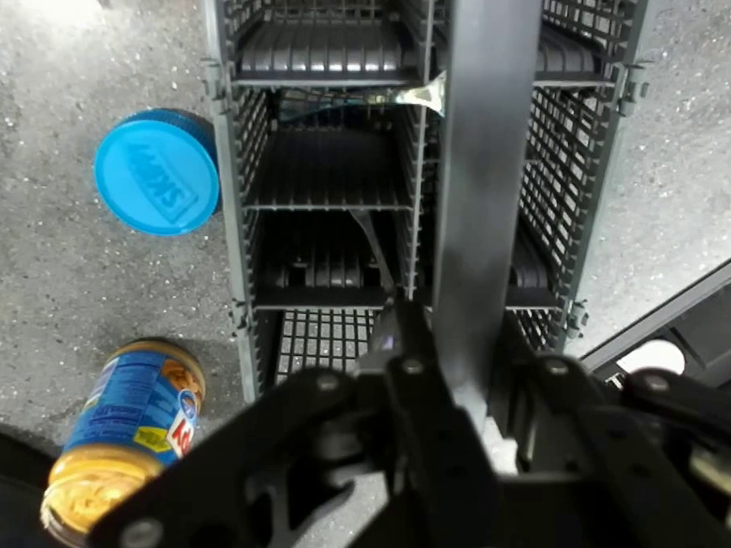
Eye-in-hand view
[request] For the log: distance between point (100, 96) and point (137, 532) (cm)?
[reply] Roughly 30.4 centimeters.
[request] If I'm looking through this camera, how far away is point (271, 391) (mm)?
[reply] Roughly 116 millimeters.
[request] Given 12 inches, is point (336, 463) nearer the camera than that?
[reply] Yes.
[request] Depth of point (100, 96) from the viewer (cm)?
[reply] Roughly 32.7 centimeters.
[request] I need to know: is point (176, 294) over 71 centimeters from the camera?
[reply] No.
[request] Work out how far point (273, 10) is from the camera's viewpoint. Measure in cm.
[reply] Roughly 30.1 centimeters.
